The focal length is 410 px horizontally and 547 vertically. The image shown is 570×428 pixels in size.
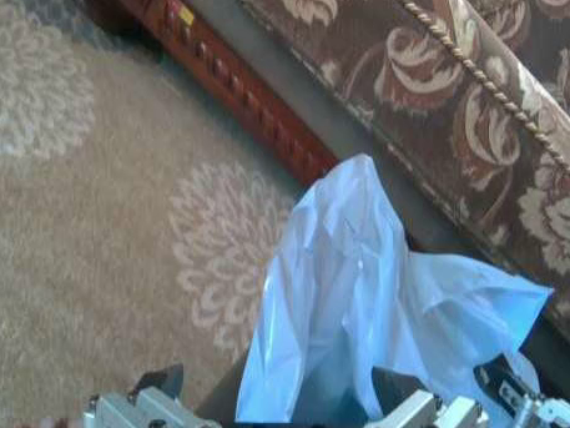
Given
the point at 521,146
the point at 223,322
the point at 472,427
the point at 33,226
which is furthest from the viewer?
the point at 521,146

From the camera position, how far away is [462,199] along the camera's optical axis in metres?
0.774

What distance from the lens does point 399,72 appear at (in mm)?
720

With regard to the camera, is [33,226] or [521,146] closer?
[33,226]

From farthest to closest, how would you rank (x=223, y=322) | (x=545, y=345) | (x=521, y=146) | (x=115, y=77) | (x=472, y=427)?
1. (x=545, y=345)
2. (x=115, y=77)
3. (x=521, y=146)
4. (x=223, y=322)
5. (x=472, y=427)

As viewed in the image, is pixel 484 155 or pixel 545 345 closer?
pixel 484 155

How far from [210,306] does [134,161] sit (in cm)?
24.8

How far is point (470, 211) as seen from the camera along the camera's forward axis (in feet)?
2.561

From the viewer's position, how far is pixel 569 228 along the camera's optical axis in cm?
78.0

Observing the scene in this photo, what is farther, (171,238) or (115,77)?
(115,77)

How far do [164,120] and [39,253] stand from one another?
378 mm

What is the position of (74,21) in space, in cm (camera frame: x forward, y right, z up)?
(82.8, -43.6, 29.7)

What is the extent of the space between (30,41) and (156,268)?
40.0 centimetres

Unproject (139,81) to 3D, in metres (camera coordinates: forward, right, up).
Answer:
(0.865, -0.313, 0.211)

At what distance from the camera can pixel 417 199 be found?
34.93 inches

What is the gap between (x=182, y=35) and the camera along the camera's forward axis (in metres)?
0.824

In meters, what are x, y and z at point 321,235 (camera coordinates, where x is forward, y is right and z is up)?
(0.282, 0.024, -0.011)

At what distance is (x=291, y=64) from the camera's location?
82.3cm

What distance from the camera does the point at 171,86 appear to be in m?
0.928

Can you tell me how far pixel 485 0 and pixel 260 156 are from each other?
31.57 inches

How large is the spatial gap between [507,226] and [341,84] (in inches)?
14.51

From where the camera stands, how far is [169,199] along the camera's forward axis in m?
0.742

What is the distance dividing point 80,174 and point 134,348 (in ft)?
0.797
